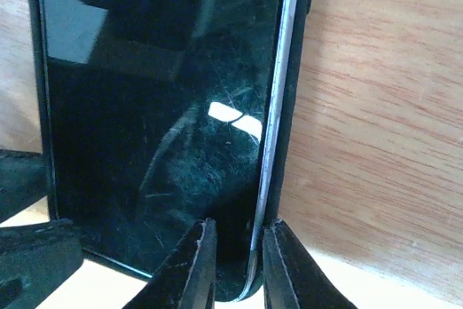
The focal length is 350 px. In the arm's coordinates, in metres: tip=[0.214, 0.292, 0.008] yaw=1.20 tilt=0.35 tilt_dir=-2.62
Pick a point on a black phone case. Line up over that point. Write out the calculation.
Black phone case: at (278, 178)
Where the gripper would land: (239, 237)
Error right in the picture ≈ 0.011 m
Error up in the picture ≈ 0.019 m
Picture right, in the arm's axes = (cos(yaw), sin(yaw)) = (cos(1.20), sin(1.20)) = (0.362, 0.932)
Picture up, in the arm's axes = (-sin(yaw), cos(yaw)) = (-0.932, 0.362)
Move = error right × picture right + error up × picture up = 0.011 × (0.362, 0.932) + 0.019 × (-0.932, 0.362) = (-0.014, 0.017) m
Target = tip + move = (0.214, 0.292) + (-0.014, 0.017) = (0.200, 0.309) m
Distance to move = √((-0.014)² + 0.017²) = 0.022 m
Lined up already (within 0.02 m)? 0.022 ≥ 0.02, so no
